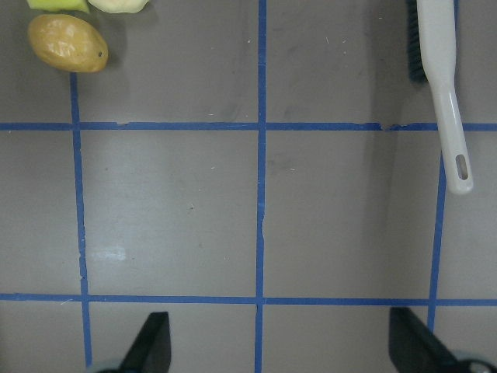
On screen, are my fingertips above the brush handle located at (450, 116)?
Nope
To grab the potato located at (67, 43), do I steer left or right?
Left
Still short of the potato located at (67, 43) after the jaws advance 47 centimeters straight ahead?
Nope
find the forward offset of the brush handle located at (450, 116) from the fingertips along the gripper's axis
About 0.25 meters
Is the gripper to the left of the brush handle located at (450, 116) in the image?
Yep
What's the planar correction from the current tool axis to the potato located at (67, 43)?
Left by 0.22 meters, up by 0.19 meters
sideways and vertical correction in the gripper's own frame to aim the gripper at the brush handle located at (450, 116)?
Right by 0.21 meters, up by 0.11 meters
